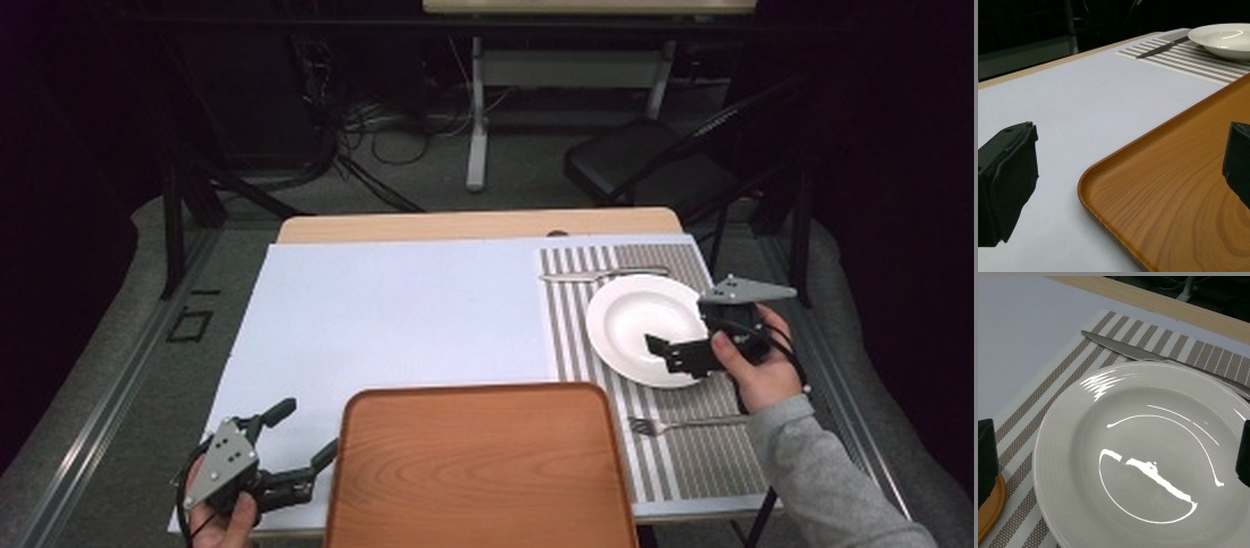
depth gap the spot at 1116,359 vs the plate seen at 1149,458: 0.086 m.
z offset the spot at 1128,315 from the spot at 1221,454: 0.147 m.
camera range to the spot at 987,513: 0.194 m.
